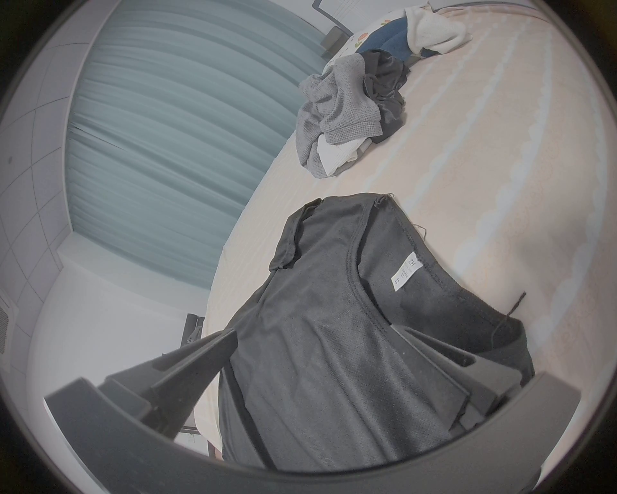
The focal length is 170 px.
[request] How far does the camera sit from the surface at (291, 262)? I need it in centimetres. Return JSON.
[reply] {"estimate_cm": 27.1}
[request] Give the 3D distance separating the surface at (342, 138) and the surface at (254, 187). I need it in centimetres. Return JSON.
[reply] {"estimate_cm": 147.7}
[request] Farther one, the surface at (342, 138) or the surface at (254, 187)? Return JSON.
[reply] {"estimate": "surface at (254, 187)"}
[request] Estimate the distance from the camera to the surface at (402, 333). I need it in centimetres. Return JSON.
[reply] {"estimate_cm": 7.4}
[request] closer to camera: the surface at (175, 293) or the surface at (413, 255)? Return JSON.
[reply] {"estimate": "surface at (413, 255)"}
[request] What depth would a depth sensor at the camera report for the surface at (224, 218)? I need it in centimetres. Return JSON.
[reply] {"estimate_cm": 166.4}
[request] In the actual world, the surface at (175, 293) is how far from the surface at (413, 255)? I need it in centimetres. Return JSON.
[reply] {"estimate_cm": 284.8}
